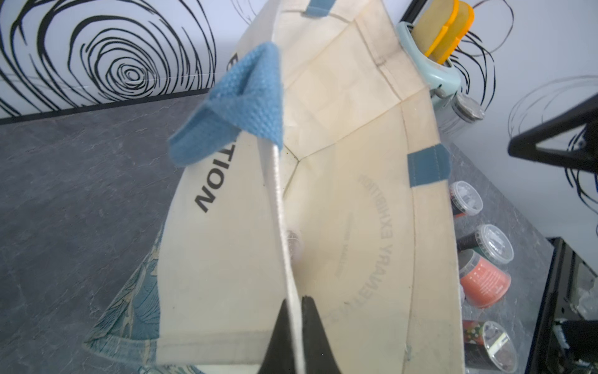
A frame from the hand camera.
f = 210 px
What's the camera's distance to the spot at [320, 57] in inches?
8.6 in
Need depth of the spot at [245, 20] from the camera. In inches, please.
16.0 in
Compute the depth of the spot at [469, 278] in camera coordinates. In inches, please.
13.6 in
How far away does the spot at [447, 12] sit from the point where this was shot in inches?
16.3 in
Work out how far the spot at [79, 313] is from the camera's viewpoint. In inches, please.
8.6 in
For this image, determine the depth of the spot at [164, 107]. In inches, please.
14.6 in
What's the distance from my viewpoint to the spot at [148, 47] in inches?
13.7 in
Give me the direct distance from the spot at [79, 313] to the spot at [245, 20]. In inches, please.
19.1 in
